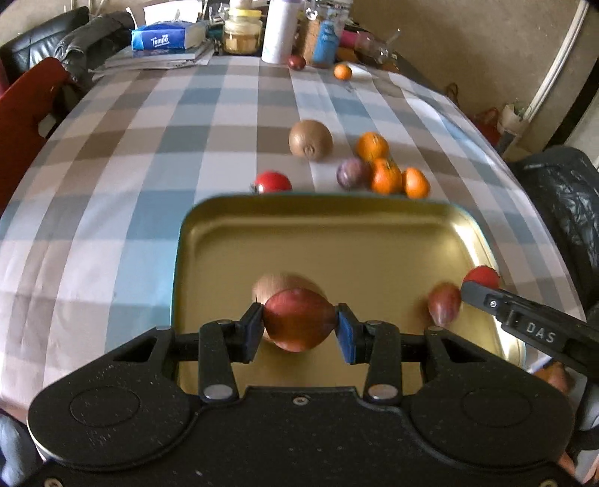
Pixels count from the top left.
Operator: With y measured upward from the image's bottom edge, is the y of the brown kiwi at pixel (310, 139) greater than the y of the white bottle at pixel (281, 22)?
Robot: no
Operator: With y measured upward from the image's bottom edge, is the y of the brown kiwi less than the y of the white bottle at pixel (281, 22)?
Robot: yes
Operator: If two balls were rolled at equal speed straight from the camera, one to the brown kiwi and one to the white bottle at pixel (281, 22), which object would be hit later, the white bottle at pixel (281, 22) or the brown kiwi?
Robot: the white bottle
